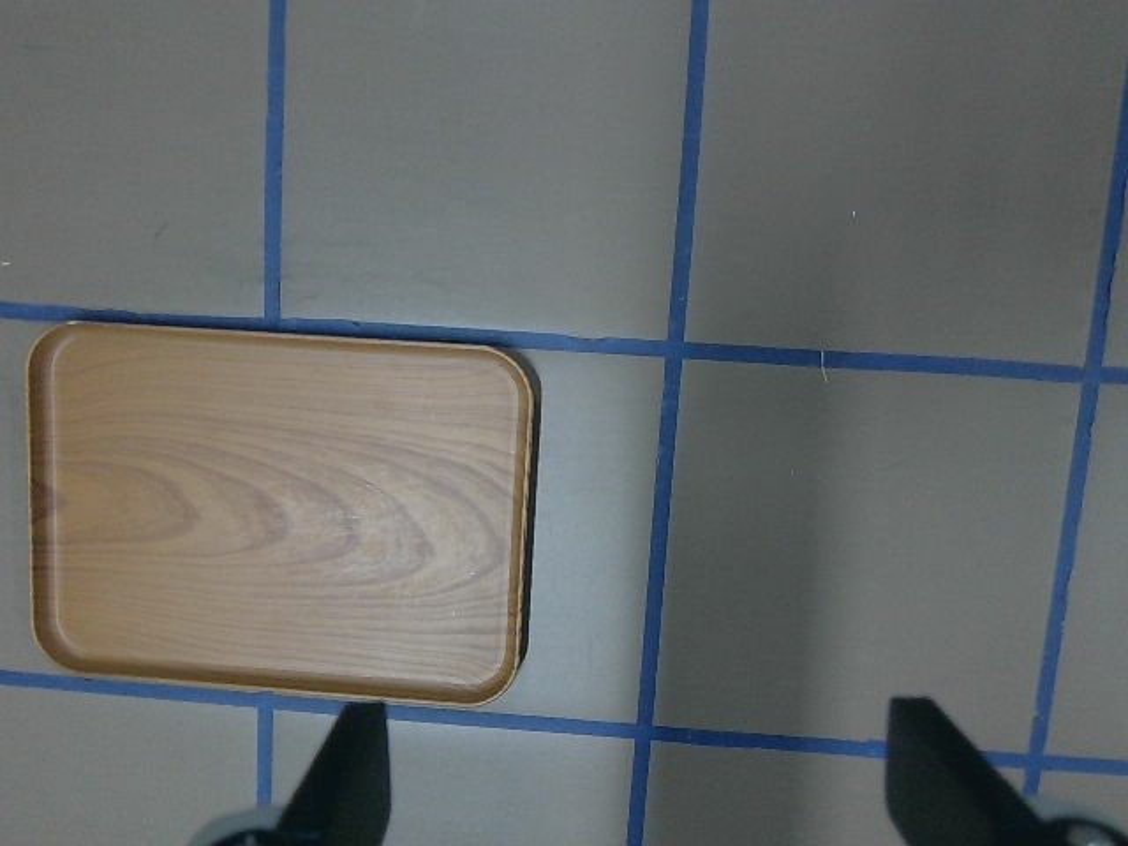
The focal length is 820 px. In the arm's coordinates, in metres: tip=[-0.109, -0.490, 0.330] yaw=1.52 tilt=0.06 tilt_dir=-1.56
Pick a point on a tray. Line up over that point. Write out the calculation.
Tray: at (275, 512)
Spot straight below the gripper: (620, 459)
Gap right in the picture ≈ -0.215 m
Gap up in the picture ≈ -0.033 m
Picture right, in the arm's axes = (cos(yaw), sin(yaw)) = (cos(1.52), sin(1.52)) = (0.051, 0.999)
Picture up, in the arm's axes = (-sin(yaw), cos(yaw)) = (-0.999, 0.051)
Move = gap right * picture right + gap up * picture up = -0.215 * (0.051, 0.999) + (-0.033) * (-0.999, 0.051) = (0.022, -0.216) m
Target = tip + move = (-0.109, -0.490) + (0.022, -0.216) = (-0.087, -0.706) m
Distance to move = sqrt(0.022^2 + (-0.216)^2) = 0.217 m
Lined up already (within 0.02 m)? 0.217 >= 0.02, so no
